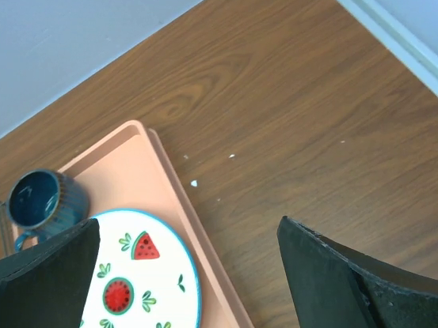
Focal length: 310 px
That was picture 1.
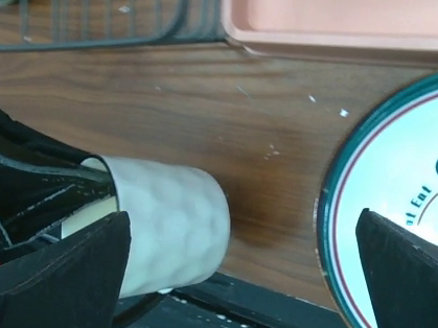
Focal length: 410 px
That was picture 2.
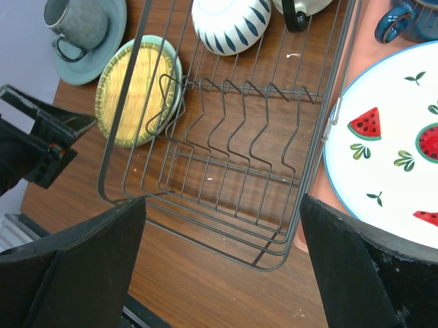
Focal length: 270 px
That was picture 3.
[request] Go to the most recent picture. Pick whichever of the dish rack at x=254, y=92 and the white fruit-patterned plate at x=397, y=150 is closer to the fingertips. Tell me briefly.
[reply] closer: the white fruit-patterned plate
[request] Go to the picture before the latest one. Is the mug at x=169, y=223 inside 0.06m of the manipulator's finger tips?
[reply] No.
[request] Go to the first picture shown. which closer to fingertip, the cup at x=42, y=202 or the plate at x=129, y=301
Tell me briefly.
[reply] It would be the plate.
